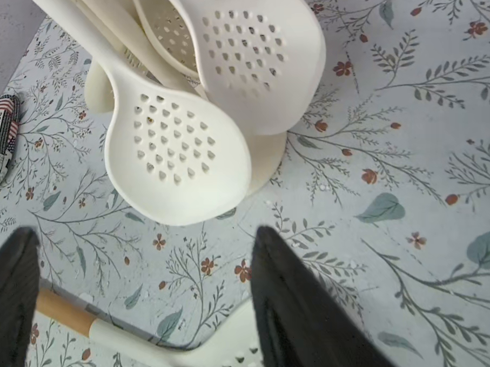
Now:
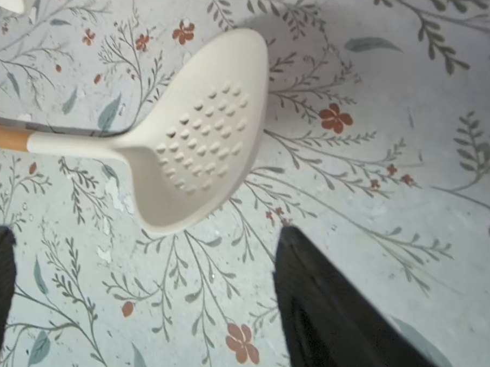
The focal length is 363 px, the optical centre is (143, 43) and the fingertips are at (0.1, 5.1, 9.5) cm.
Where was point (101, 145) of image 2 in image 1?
[160, 357]
